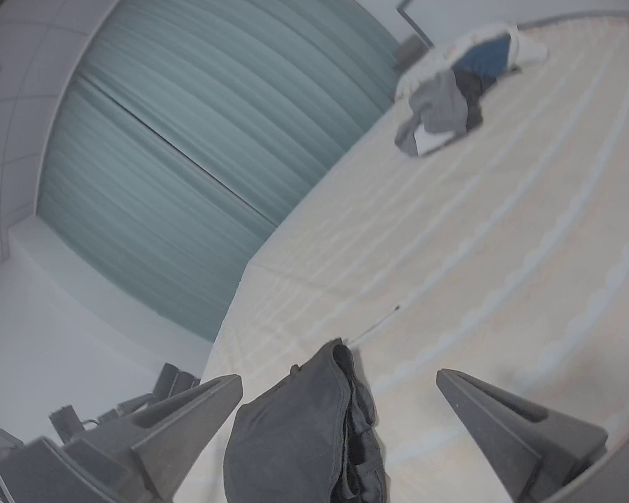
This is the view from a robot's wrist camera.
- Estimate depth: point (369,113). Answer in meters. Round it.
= 1.40
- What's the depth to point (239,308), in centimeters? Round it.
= 93
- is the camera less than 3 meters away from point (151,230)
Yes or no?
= yes
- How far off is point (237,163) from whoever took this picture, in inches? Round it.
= 60
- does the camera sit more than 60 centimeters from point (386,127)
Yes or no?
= yes
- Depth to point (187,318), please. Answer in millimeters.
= 2080
